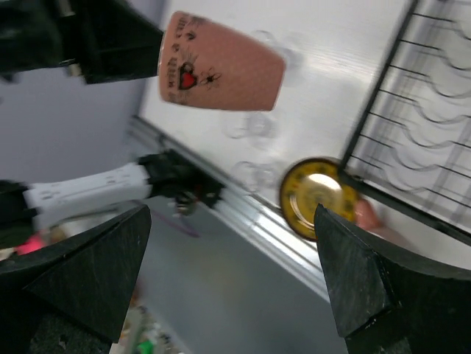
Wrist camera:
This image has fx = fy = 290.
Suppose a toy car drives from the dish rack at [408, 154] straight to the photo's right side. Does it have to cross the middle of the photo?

No.

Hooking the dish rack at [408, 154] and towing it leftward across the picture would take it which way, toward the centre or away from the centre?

Toward the centre.

